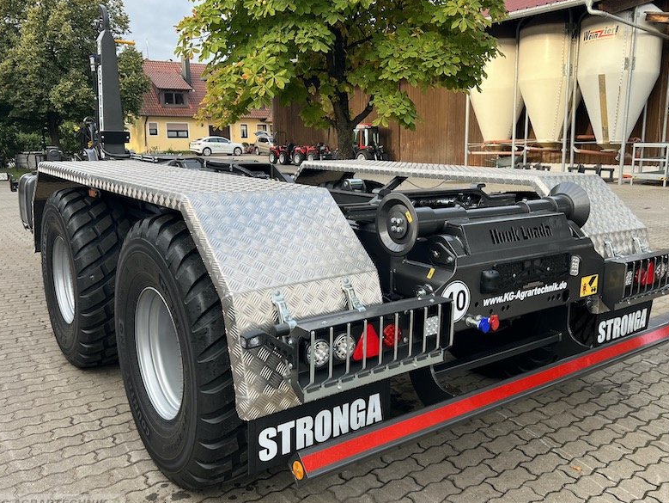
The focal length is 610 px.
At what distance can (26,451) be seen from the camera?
3.28 metres

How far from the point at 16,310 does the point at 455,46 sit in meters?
7.31

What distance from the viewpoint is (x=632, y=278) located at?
329 cm

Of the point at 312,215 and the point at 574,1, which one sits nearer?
the point at 312,215

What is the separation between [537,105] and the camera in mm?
21053

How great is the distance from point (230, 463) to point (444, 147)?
1020 inches

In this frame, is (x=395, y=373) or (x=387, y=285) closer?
(x=395, y=373)

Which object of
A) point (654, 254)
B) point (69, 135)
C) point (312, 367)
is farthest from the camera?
point (69, 135)

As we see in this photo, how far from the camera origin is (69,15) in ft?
84.2

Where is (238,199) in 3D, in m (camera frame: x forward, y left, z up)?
(2.57, 0.40, 0.21)

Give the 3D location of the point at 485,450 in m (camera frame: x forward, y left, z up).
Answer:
(3.24, -0.81, -1.06)

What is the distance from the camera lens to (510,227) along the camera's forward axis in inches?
114

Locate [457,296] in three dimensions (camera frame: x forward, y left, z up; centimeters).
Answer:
(263, -53, -19)

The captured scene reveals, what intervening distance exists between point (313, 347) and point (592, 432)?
6.99 ft

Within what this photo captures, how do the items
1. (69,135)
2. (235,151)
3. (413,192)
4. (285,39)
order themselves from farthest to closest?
1. (235,151)
2. (69,135)
3. (285,39)
4. (413,192)

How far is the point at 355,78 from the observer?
395 inches

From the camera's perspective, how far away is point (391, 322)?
2.36m

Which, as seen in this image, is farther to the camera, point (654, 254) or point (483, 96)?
point (483, 96)

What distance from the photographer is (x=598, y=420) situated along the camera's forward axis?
3.57 meters

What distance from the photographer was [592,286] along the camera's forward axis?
125 inches

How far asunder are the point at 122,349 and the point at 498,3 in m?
9.19

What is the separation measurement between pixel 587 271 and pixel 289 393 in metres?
1.75

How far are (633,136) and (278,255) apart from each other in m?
21.9
